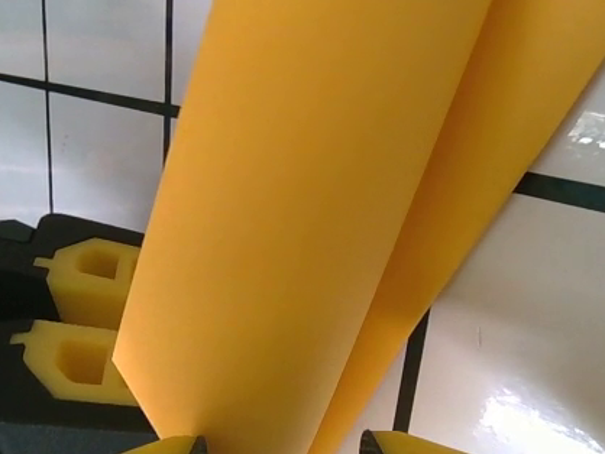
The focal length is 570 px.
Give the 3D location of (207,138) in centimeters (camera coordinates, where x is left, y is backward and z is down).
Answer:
(1.5, -9.3, -1.4)

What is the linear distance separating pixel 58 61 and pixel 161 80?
8.2cm

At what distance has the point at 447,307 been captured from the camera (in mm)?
114

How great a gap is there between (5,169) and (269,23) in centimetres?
26.7

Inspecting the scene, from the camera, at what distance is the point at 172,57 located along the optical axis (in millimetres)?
172

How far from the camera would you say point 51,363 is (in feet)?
0.36

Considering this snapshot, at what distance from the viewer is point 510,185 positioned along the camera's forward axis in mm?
100

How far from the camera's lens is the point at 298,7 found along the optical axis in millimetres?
84

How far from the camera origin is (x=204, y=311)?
97 millimetres

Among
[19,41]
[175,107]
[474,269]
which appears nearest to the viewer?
[474,269]

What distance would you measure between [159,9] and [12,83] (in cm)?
14.3

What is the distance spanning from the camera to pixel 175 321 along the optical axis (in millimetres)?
99

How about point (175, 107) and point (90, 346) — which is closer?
point (90, 346)

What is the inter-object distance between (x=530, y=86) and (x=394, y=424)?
0.08m

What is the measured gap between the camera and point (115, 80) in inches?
7.85

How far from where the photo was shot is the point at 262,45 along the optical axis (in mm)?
86

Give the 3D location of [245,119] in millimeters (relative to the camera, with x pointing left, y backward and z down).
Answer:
(9, -90, -17)

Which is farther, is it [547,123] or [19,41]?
[19,41]

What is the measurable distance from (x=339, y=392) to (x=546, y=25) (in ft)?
0.28

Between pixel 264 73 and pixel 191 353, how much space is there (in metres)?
0.05

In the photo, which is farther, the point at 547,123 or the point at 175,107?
the point at 175,107

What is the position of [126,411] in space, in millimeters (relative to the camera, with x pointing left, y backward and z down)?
(34, -107, 36)

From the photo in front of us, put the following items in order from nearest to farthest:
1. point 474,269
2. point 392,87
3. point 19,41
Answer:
point 392,87 → point 474,269 → point 19,41
